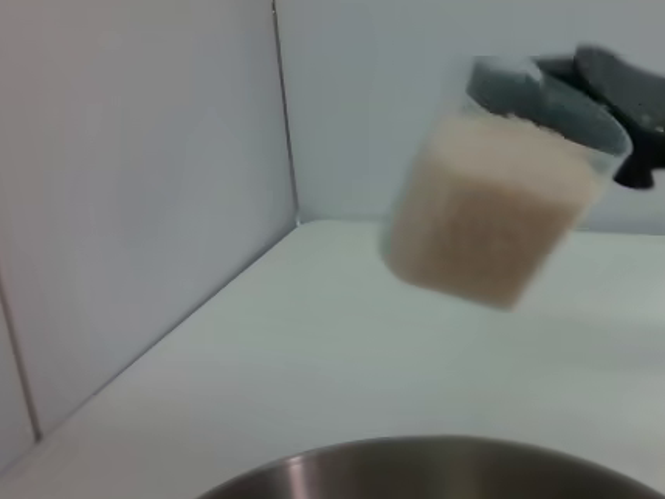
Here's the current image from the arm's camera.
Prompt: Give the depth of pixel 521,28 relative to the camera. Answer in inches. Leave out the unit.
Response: 30.8

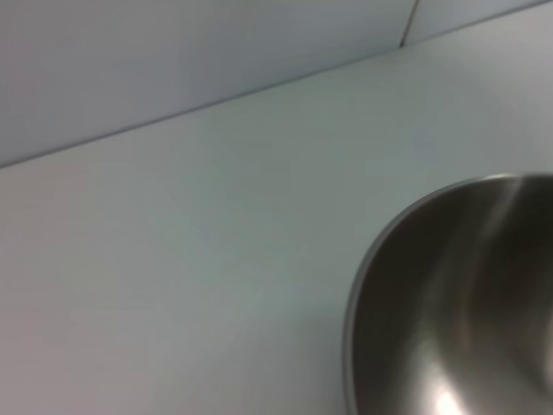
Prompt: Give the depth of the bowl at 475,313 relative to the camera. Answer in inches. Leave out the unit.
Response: 11.4

